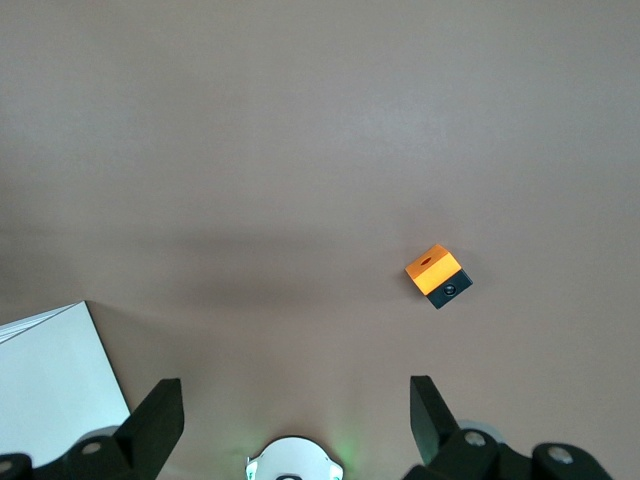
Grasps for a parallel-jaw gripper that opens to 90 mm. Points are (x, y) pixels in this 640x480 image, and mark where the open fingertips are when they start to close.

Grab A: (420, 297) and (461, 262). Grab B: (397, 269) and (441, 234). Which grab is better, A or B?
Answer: A

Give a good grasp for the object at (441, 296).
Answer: [[416, 293], [460, 259]]

